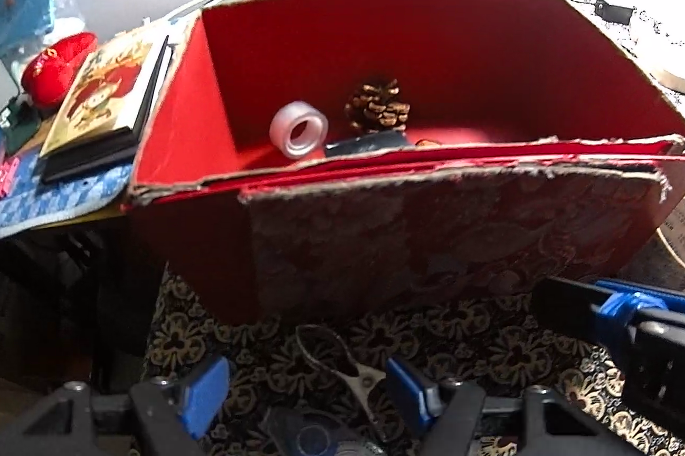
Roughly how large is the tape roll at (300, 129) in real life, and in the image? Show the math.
Physical size ≈ 4.1 cm
Edges: (279, 149), (317, 109)
Apparent size = √((317 − 279)² + (149 − 109)²) = 55 px
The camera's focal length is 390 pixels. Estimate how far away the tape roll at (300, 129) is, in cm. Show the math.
Distance from the camera = focal length × physical size / apparent size = 390 × 4.1 / 55 = 29.1 cm
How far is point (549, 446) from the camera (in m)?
0.063
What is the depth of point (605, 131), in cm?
20.8
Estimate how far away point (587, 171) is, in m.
0.123
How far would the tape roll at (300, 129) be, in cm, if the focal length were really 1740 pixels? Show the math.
Distance from the camera = focal length × physical size / apparent size = 1740 × 4.1 / 55 = 129.7 cm
